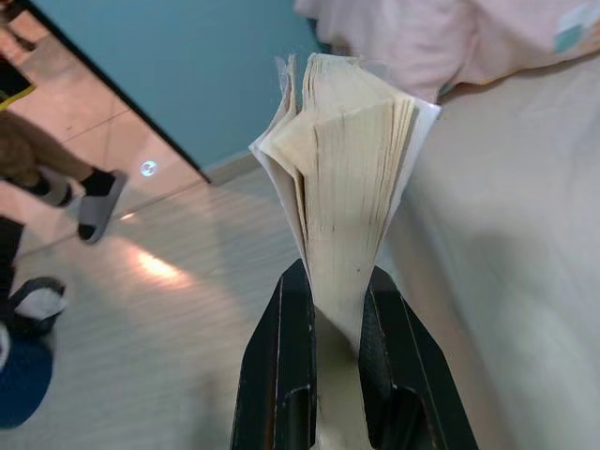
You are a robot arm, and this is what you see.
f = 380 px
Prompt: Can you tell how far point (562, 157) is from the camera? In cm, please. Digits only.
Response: 28.6

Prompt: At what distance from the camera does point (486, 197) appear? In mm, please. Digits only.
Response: 294

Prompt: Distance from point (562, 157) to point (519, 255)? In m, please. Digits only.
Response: 0.089

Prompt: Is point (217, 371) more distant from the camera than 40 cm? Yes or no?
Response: Yes.

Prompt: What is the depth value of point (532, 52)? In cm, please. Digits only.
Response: 28.9

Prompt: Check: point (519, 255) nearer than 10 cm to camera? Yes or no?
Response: No.

